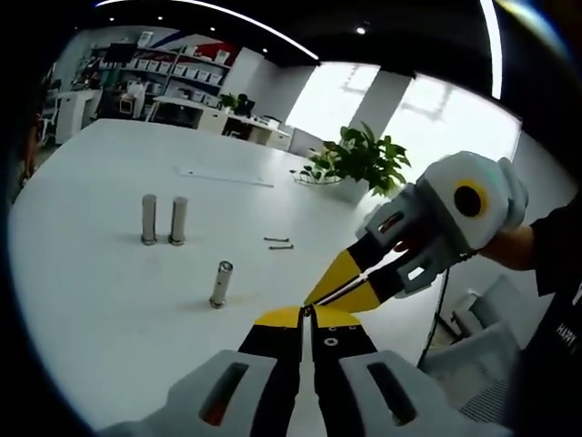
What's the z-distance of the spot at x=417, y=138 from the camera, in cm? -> 203.4
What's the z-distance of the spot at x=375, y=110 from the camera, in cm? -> 238.5
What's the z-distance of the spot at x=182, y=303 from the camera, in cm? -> 16.2
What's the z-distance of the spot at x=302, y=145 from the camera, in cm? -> 165.6
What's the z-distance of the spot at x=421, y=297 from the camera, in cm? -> 41.3
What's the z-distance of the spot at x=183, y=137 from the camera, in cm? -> 61.2
